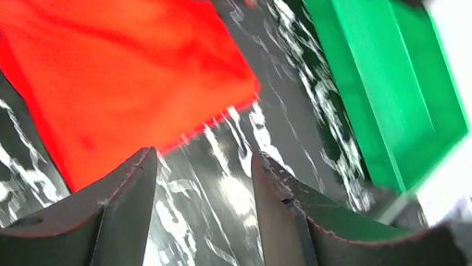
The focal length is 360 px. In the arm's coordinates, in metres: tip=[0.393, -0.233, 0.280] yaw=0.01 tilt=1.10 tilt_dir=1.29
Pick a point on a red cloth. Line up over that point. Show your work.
Red cloth: pixel (120, 64)
Spot straight below the gripper: (82, 161)
Offset right in the image ≈ 0.033 m
Offset up in the image ≈ 0.104 m
Image right, in the arm's axes = (cos(yaw), sin(yaw)) = (cos(0.01), sin(0.01)) = (1.000, 0.010)
Image up, in the arm's axes = (-sin(yaw), cos(yaw)) = (-0.010, 1.000)
Move = offset right × image right + offset up × image up = 0.033 × (1.000, 0.010) + 0.104 × (-0.010, 1.000) = (0.032, 0.104) m
New position = tip + move = (0.393, -0.233) + (0.032, 0.104) = (0.425, -0.129) m
Distance to move = √(0.032² + 0.104²) = 0.109 m
Lined up before the move (within 0.02 m)? 0.109 ≥ 0.02, so no
